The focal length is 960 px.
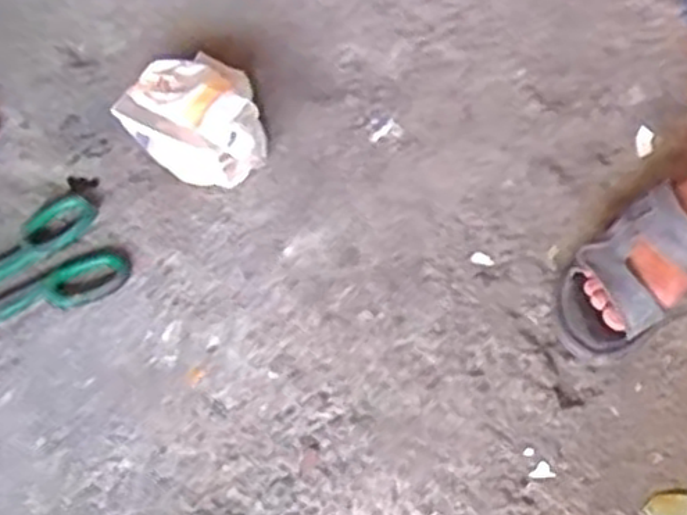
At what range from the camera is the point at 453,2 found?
3.678ft

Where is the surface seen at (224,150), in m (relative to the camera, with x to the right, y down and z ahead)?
(-0.115, -0.102, 0.977)

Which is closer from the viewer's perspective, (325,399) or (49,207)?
(325,399)

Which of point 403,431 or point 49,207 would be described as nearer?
point 403,431

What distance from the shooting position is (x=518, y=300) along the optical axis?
3.059 feet

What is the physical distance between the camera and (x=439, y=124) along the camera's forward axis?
104.5cm

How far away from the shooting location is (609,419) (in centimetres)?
86.1

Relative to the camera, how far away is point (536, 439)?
0.864 metres

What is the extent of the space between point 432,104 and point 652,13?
288 millimetres

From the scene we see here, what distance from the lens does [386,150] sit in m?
1.033

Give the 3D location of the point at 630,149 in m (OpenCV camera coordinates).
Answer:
(0.305, -0.114, 1.009)

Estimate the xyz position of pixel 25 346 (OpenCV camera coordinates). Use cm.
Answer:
(-30.8, 8.9, 97.1)

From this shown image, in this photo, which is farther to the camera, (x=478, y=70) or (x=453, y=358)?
(x=478, y=70)

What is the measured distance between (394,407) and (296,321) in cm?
13.2

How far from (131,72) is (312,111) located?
0.214 m

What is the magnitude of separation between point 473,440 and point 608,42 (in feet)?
1.647

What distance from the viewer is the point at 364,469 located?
0.870 meters

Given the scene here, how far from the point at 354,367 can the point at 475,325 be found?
12.4cm

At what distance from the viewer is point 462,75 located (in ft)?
3.515

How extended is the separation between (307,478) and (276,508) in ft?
0.127

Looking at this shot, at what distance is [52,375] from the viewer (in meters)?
0.954
